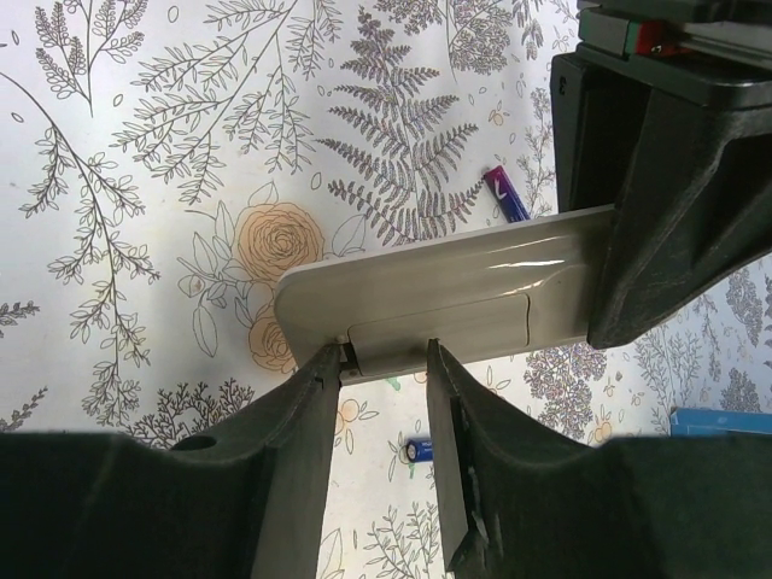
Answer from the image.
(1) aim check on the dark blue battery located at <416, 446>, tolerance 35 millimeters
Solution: No
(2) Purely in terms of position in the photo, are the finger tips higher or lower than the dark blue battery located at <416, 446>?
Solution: Higher
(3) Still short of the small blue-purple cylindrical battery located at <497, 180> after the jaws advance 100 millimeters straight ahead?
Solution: Yes
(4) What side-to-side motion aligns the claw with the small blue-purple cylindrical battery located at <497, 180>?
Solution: Right by 63 millimeters
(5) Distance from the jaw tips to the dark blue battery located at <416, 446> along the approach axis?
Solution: 5 millimeters
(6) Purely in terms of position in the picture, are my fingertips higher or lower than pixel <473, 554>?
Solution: Higher
